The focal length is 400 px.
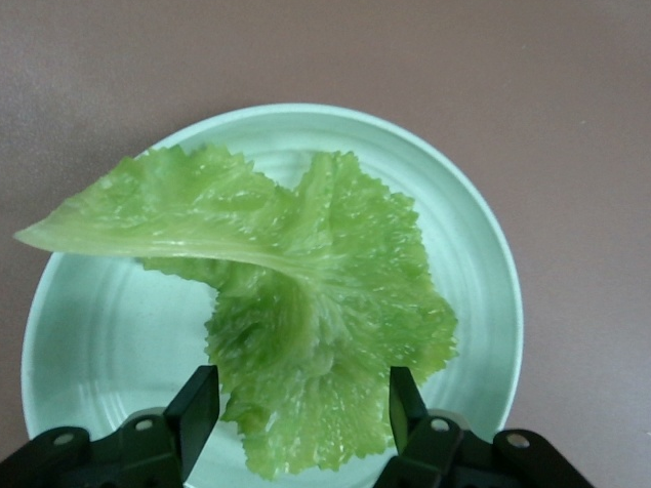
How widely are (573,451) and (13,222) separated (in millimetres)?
306

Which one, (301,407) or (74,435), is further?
(301,407)

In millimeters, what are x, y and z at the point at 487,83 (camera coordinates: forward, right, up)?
(199, 82, 81)

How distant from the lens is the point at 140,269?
0.15 meters

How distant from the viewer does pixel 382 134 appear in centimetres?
16.0

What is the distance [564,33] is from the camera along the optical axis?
0.689 feet

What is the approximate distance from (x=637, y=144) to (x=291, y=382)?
238 mm

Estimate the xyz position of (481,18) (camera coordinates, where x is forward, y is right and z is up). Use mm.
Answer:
(196, 77, 112)

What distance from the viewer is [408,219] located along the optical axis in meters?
0.17

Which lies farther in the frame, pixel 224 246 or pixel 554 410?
pixel 554 410

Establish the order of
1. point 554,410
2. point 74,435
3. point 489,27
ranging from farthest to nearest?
point 554,410, point 489,27, point 74,435

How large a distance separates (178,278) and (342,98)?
0.346 ft

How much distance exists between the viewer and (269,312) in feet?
0.51

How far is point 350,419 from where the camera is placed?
0.518 ft

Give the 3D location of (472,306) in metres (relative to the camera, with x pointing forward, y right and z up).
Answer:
(0.189, 0.070, -0.030)

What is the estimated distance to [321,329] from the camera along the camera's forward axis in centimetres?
15.2

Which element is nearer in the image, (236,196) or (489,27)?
(236,196)

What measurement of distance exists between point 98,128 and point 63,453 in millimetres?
114

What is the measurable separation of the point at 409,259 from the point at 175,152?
3.95 inches

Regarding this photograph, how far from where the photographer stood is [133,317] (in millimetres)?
152

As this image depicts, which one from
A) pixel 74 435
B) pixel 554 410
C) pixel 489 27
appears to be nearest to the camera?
pixel 74 435

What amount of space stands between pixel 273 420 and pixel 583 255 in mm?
193

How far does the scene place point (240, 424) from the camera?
0.479ft
